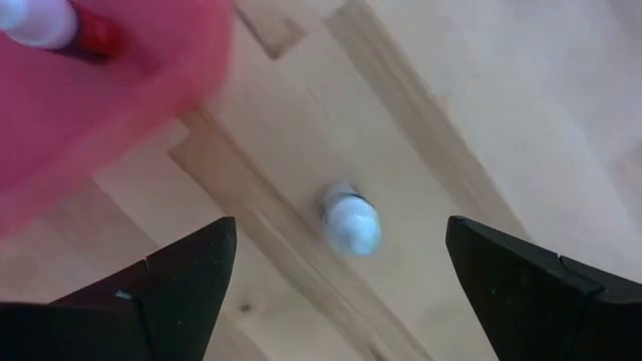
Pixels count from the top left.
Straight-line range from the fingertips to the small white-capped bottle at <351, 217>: 0.4 in.
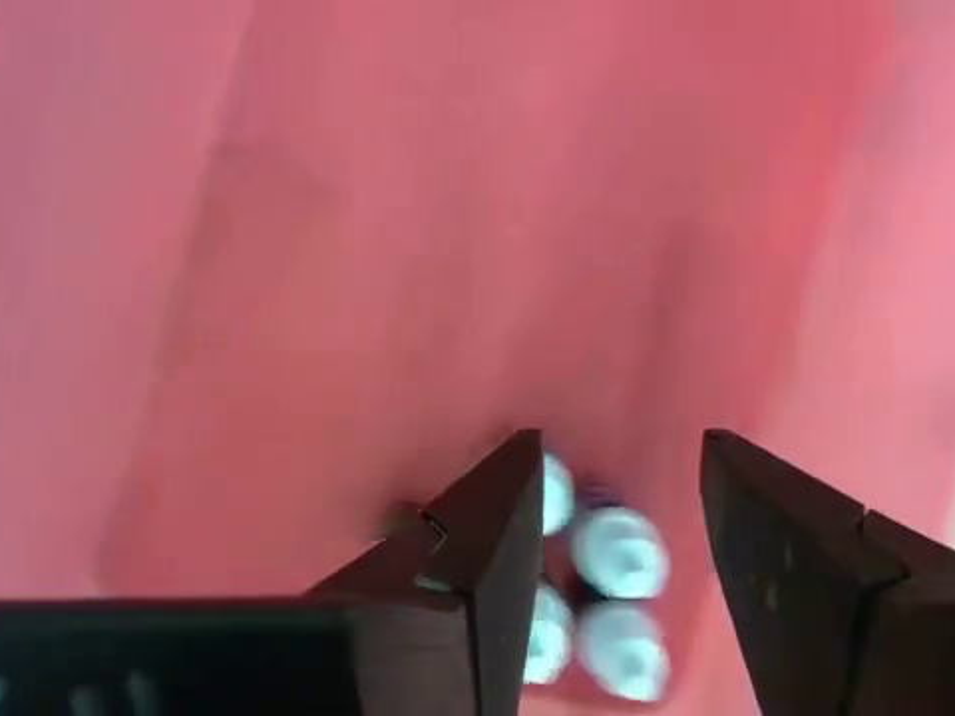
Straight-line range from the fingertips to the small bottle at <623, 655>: 2.4 in.
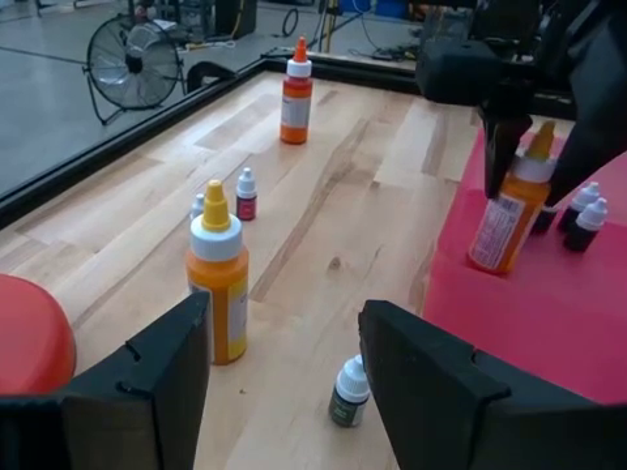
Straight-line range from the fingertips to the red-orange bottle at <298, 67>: 16.9 in.
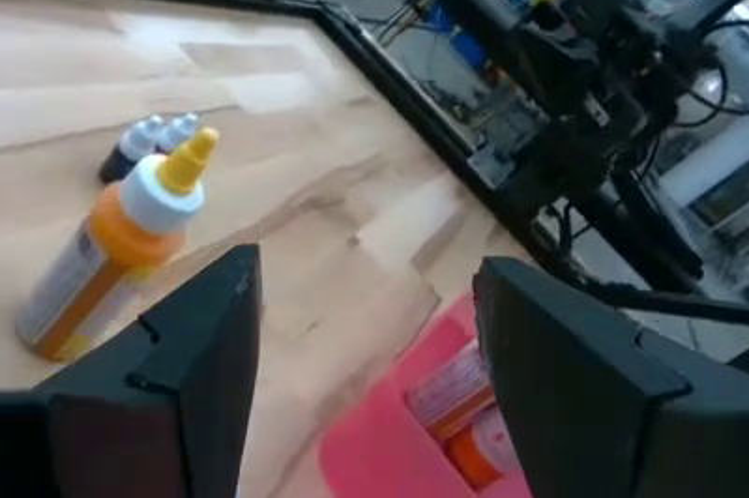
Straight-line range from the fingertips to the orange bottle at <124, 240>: 5.4 in.
